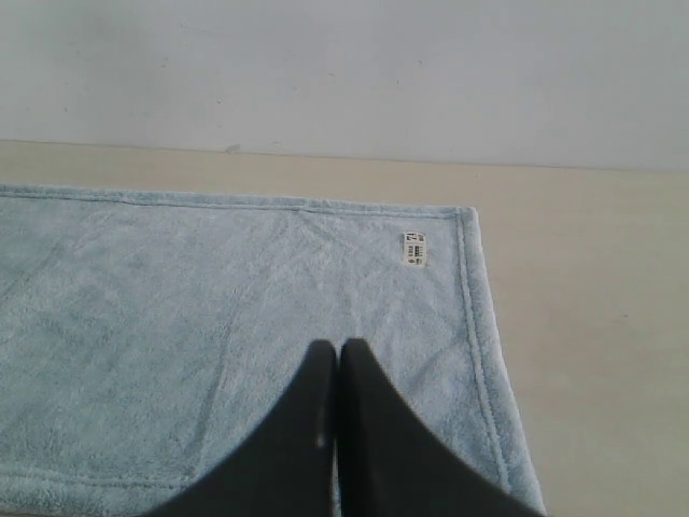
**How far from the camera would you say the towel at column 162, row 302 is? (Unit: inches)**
Around 16.9 inches

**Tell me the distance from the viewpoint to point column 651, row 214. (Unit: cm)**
Around 56.2 centimeters

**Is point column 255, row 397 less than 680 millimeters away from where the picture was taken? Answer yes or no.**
Yes

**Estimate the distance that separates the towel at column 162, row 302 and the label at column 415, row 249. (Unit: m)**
Around 0.228 meters

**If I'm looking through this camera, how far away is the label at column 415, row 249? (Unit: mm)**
Around 498 millimeters

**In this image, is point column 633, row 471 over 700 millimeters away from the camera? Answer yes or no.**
No

